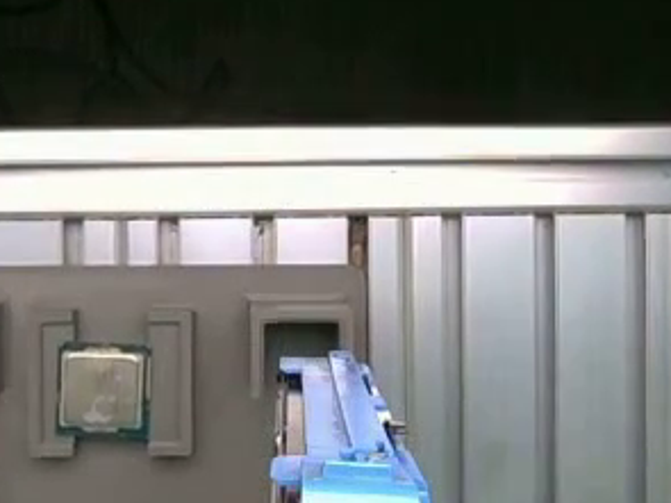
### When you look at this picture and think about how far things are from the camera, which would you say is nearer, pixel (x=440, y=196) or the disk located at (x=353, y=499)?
The disk located at (x=353, y=499).

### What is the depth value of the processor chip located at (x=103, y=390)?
356 mm.

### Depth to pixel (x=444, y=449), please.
390 mm.

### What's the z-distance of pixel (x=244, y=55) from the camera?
1203 mm.

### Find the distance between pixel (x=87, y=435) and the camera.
367 mm.

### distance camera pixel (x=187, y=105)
1200 mm.

